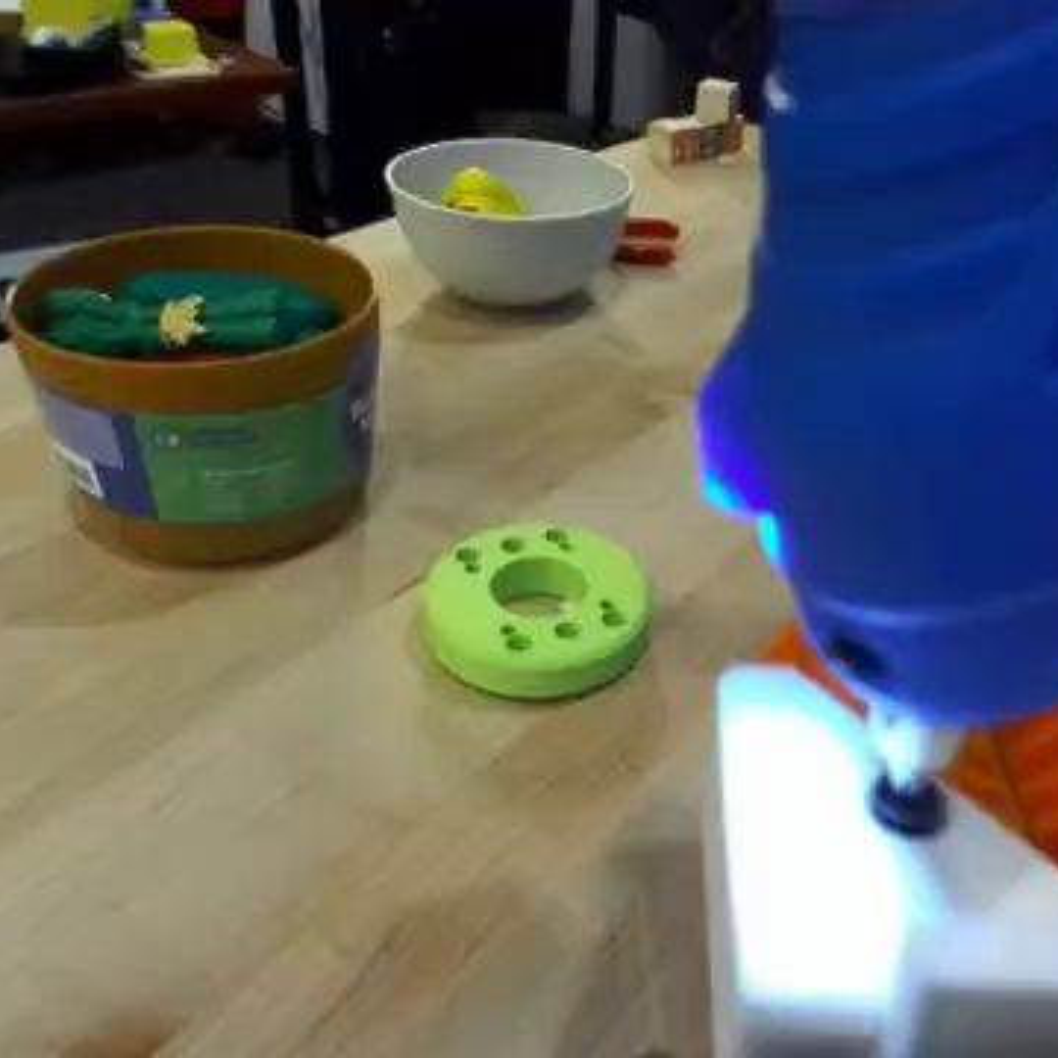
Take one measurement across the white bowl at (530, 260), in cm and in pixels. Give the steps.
True size ≈ 13.2 cm
Edge pixels: (398, 221), (624, 221)
Size in pixels = 624 - 398 = 226 px
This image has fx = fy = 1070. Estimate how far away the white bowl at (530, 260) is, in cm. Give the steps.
Distance from the camera = focal length · true size / size in pixels = 1070 · 13.2 / 226 = 62.5 cm
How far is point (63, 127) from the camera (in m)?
1.309
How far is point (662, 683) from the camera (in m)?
0.410
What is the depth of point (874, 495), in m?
0.113
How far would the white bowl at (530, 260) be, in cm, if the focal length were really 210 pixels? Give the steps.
Distance from the camera = focal length · true size / size in pixels = 210 · 13.2 / 226 = 12.3 cm
